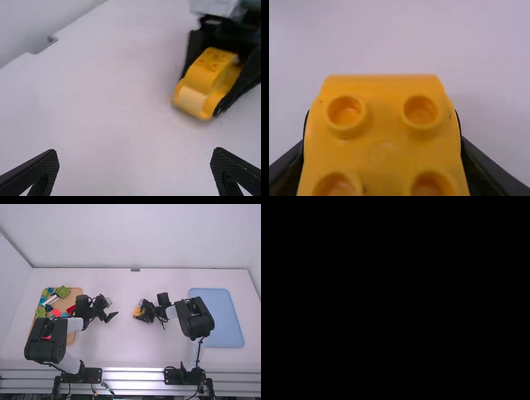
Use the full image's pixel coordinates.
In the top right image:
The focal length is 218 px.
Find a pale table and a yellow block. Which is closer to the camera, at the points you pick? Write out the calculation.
Pale table: at (382, 11), depth ≈ 16.1 cm
Yellow block: at (385, 128), depth ≈ 7.1 cm
Compare the depths: 7.1 < 16.1
Closer to the camera: yellow block
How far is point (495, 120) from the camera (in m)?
0.11
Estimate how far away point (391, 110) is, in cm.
7.4
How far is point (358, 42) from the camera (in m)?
0.15
